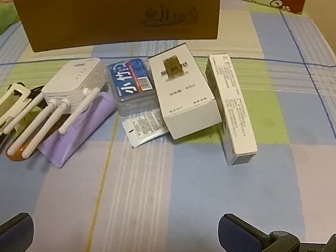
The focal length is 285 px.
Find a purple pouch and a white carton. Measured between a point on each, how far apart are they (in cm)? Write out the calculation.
Purple pouch: pixel (75, 128), depth ≈ 34.1 cm
White carton: pixel (182, 96), depth ≈ 29.9 cm
Offset in the image plane ≈ 12.7 cm
Depth offset = 34.1 - 29.9 = 4.2 cm
Straight-line distance = √(offset in the image plane² + depth offset²) = √(12.7² + 4.2²) = 13.4 cm
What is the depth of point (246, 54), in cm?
42.0
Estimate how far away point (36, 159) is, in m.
0.345
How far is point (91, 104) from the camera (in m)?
0.351
